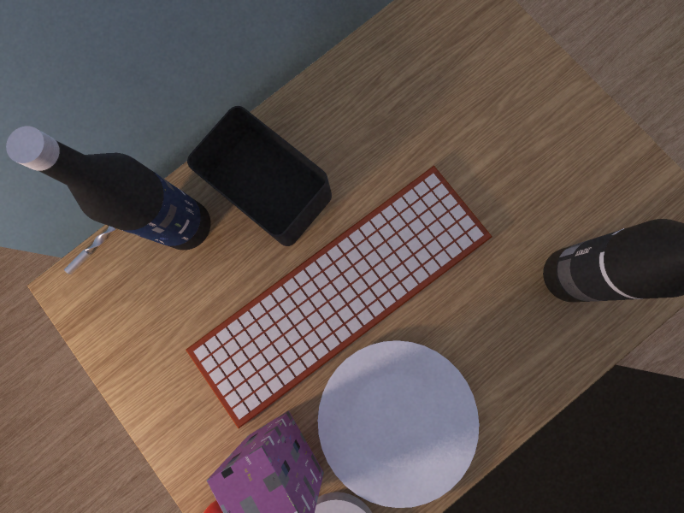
What's the camera depth reading for the bottle at (115, 190)? Tell me briefly.
The scene depth at the bottle at (115, 190) is 410 mm.

Guess how far the box at (269, 472) is from the lens. Tell me briefly.
The box at (269, 472) sits 424 mm from the camera.

Is pixel (91, 85) further back in the scene than pixel (505, 67)?
No.

what depth is the bin at (262, 175) at
Answer in a sentence.
Looking through the camera, the bin at (262, 175) is about 627 mm away.

What's the camera's distance to pixel (59, 50)? Tell me briefly.
Pixel (59, 50) appears at a camera distance of 465 mm.

Depth reading at pixel (345, 360)? Answer in a sentence.
From where the picture was taken, pixel (345, 360) is about 574 mm away.

How much distance separates the camera from pixel (544, 120)? Tell me briefly.
Pixel (544, 120) sits 622 mm from the camera.

For my depth test, please say which of pixel (185, 187) and pixel (149, 40) is the farther object. Answer in a sentence.
Between pixel (185, 187) and pixel (149, 40), the greater distance from the camera belongs to pixel (185, 187).

